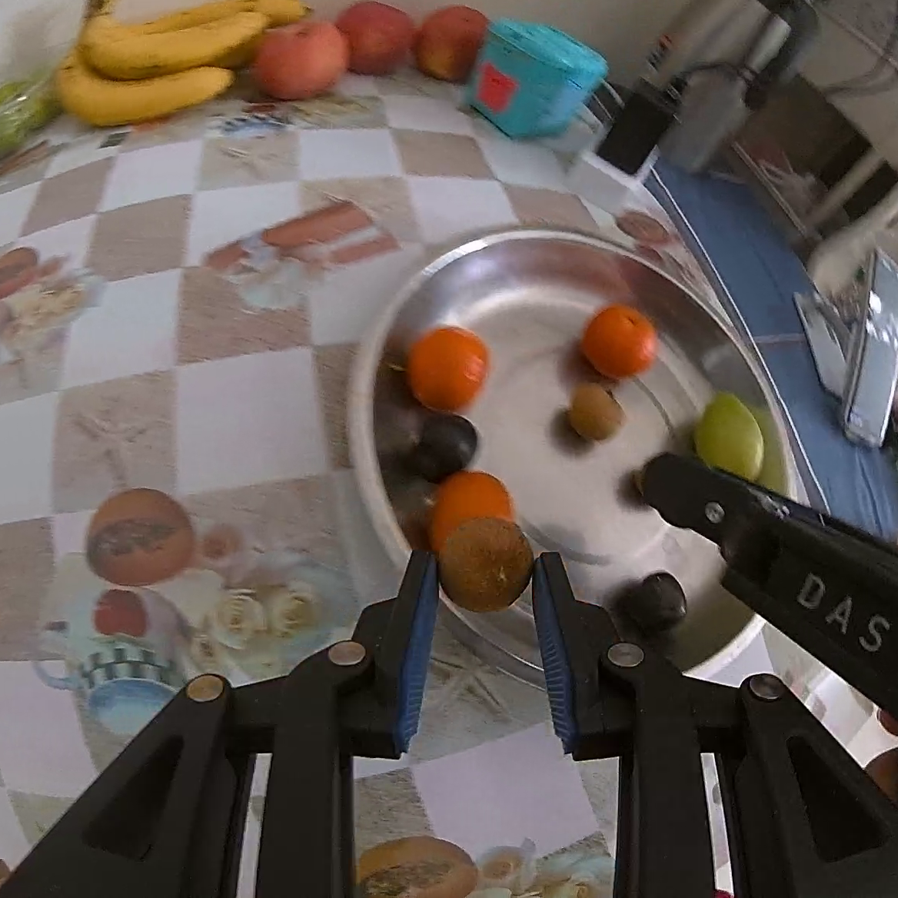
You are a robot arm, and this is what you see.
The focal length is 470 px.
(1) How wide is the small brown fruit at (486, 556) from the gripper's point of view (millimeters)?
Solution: 23 millimeters
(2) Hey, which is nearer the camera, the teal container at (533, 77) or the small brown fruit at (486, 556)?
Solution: the small brown fruit
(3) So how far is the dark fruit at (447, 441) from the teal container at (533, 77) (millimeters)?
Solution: 281 millimeters
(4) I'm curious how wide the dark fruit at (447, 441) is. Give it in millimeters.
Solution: 22 millimeters
